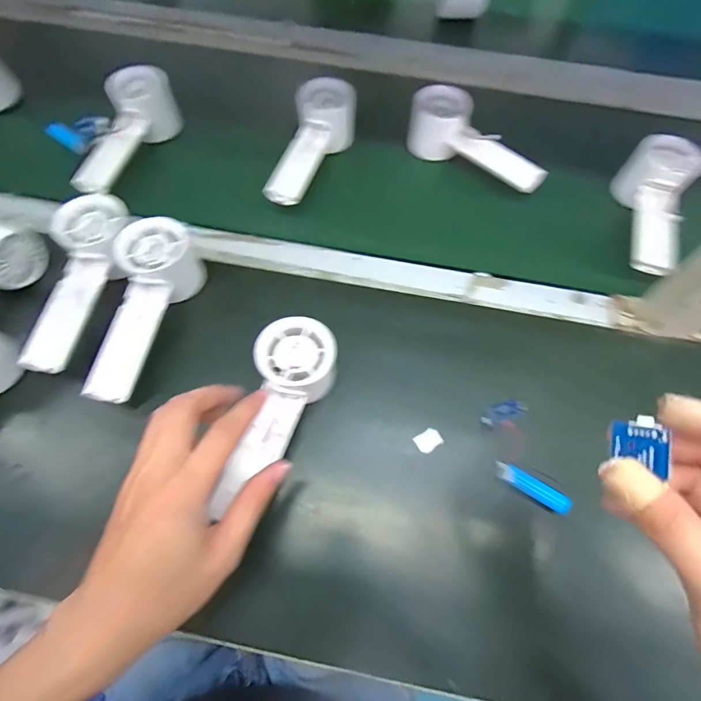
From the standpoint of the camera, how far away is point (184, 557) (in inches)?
8.24

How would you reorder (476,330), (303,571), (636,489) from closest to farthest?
1. (636,489)
2. (303,571)
3. (476,330)

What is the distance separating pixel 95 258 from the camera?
1.143 feet

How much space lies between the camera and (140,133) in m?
0.439

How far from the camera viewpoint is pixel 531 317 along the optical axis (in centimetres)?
37.7

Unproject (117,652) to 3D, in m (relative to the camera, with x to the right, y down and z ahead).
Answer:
(-0.118, 0.153, 0.201)

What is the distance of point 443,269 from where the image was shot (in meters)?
0.412

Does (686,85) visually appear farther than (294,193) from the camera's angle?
Yes

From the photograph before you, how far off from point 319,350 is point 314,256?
0.153 m

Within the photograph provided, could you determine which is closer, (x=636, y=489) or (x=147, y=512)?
(x=636, y=489)

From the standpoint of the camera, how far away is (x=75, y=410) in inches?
14.80

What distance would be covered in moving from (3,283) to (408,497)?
42.1 centimetres

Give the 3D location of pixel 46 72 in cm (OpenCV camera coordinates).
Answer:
(-37.5, -34.3, 48.9)

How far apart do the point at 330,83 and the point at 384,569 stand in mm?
502

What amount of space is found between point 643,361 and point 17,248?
1.898 ft

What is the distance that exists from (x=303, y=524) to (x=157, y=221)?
29.7cm

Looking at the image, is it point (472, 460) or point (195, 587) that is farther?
point (472, 460)

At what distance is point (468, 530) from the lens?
0.369 metres

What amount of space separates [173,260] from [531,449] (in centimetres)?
36.7

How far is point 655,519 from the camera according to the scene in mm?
159

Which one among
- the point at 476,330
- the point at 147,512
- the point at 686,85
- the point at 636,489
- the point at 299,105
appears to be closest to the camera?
the point at 636,489

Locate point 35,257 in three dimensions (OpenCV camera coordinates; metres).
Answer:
(-0.301, -0.089, 0.378)

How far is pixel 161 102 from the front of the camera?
441 mm
